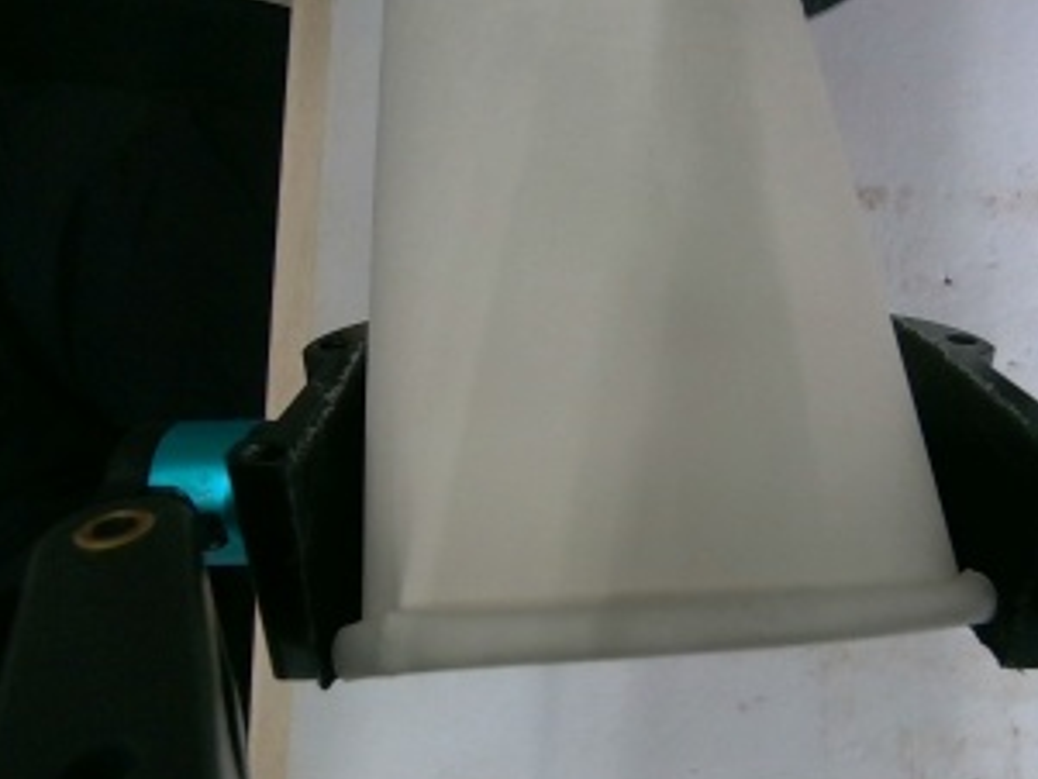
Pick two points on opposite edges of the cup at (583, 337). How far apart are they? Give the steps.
Actual size ≈ 6.4 cm
Endpoints: (370, 337), (894, 337)
Size in the image = 894 - 370 = 524 px
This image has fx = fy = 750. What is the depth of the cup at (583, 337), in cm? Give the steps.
Distance from the camera = focal length * actual size / size in the image = 750 * 6.4 / 524 = 9.2 cm
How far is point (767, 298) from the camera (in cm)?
9.1
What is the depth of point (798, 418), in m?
0.086
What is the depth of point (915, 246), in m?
0.210
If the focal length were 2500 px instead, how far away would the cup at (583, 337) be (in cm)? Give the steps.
Distance from the camera = focal length * actual size / size in the image = 2500 * 6.4 / 524 = 30.5 cm
